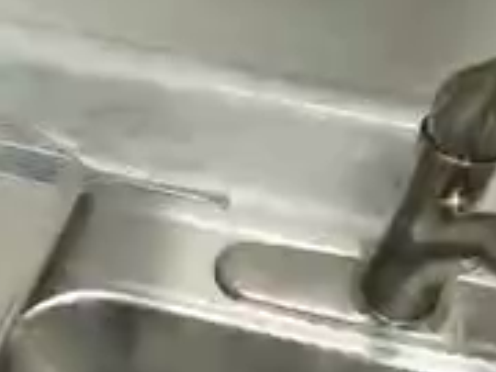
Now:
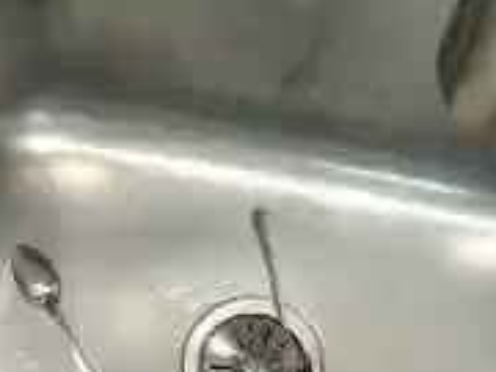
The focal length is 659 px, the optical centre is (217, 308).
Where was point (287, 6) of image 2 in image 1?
out of view
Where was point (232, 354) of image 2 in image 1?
out of view
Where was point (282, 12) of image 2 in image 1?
out of view
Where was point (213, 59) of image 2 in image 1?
out of view
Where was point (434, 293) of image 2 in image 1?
out of view
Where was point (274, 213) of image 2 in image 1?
out of view
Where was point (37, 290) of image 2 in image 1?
out of view
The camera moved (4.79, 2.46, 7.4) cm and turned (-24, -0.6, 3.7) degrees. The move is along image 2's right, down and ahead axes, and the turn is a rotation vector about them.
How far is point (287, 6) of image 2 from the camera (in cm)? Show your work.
In image 1: out of view, so can't triangulate
Depth ≈ 39.2 cm
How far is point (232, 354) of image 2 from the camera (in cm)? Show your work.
In image 1: out of view, so can't triangulate
Depth ≈ 53.9 cm
